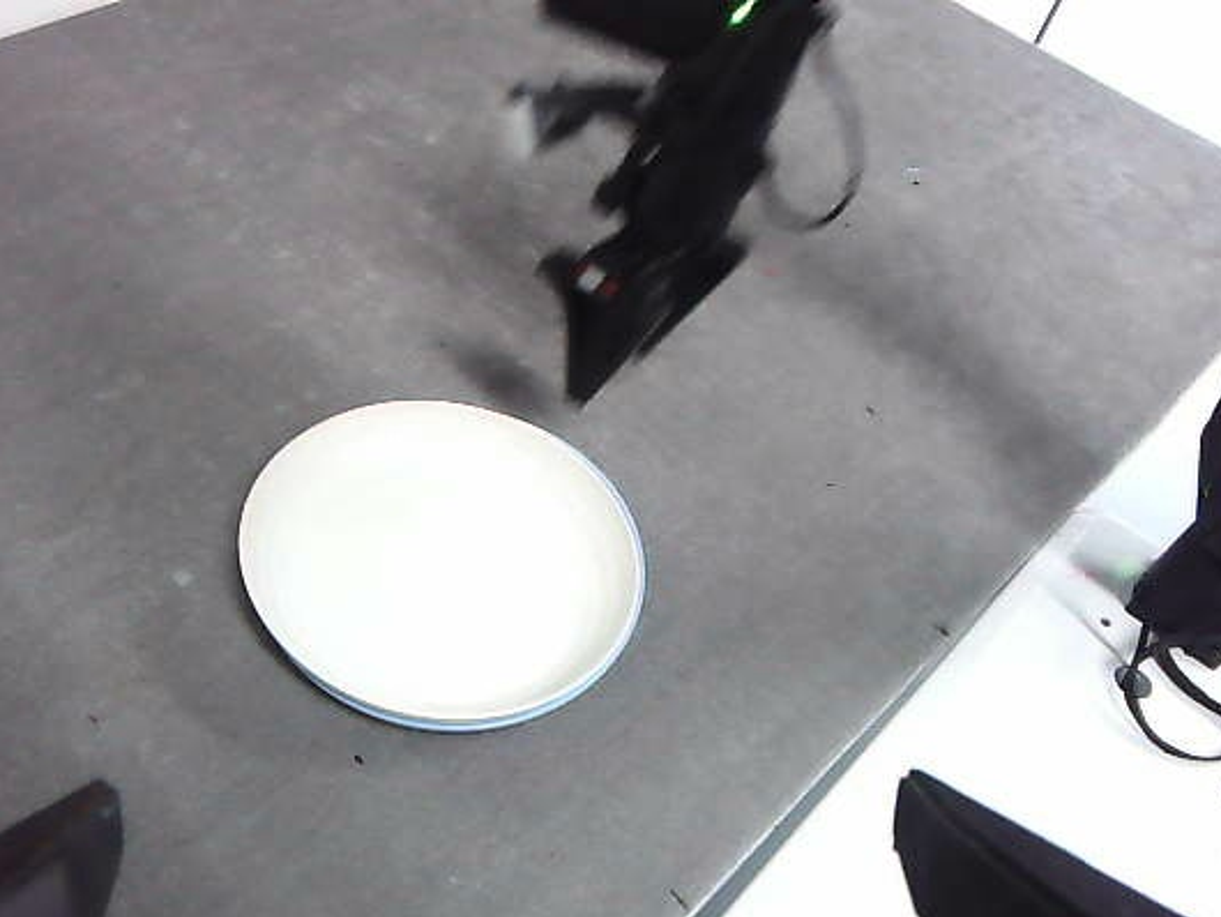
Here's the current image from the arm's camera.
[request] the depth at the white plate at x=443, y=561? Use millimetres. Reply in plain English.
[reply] The white plate at x=443, y=561 has a depth from the camera of 558 millimetres.
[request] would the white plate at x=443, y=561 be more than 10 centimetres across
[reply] Yes.
